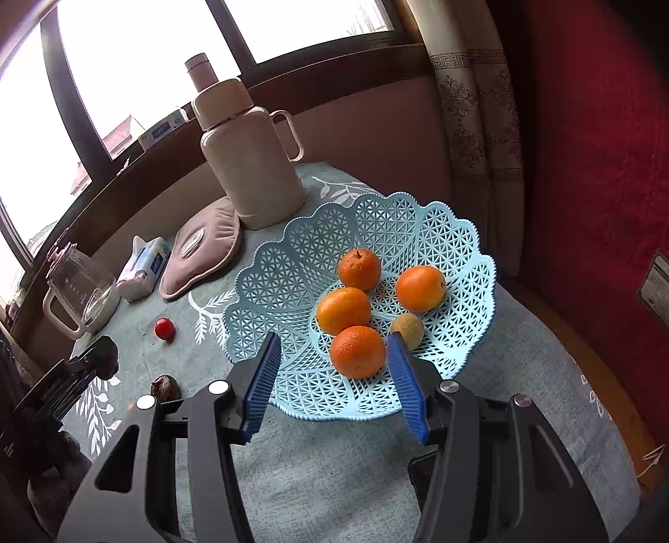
- Guess how far the spot at (457, 281) is from the lens. I need it in centimetres.
- 18.8 centimetres
- Quick one: depth of the spot at (193, 267)? I need it in centimetres.
- 34.3 centimetres
- What is the direct line distance between the spot at (292, 294) and the spot at (193, 267)? I need it in centimetres.
- 18.8 centimetres
- How much extra depth does the spot at (200, 239) have over the spot at (366, 422)? I need it in centimetres.
- 20.6 centimetres
- What distance separates the spot at (292, 294) from the camera? I need it in centimetres.
- 25.6 centimetres
- which one is more distant the spot at (366, 486) or the spot at (259, 394)
- the spot at (366, 486)
